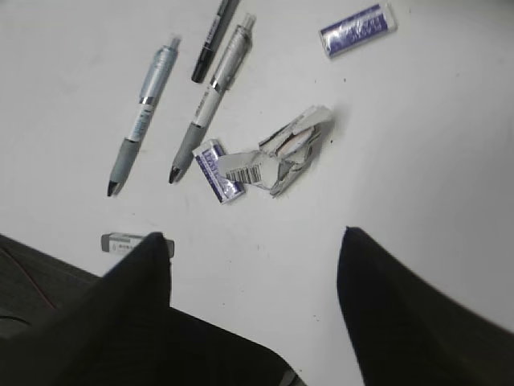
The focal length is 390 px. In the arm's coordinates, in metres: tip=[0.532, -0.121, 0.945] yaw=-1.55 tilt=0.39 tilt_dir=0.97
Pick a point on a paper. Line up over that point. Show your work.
Paper: pixel (292, 149)
Spot straight below the gripper: (327, 167)
Error right in the picture: about -0.024 m
Error up in the picture: about 0.013 m
Picture right, in the arm's axes = (cos(yaw), sin(yaw)) = (cos(-1.55), sin(-1.55)) = (0.021, -1.000)
Picture up, in the arm's axes = (-sin(yaw), cos(yaw)) = (1.000, 0.021)
Move = error right * picture right + error up * picture up = -0.024 * (0.021, -1.000) + 0.013 * (1.000, 0.021) = (0.012, 0.024) m
New position = tip + move = (0.532, -0.121) + (0.012, 0.024) = (0.544, -0.097) m
Distance to move = sqrt(0.012^2 + 0.024^2) = 0.027 m
Lined up before moving (within 0.02 m)? 0.027 >= 0.02, so no
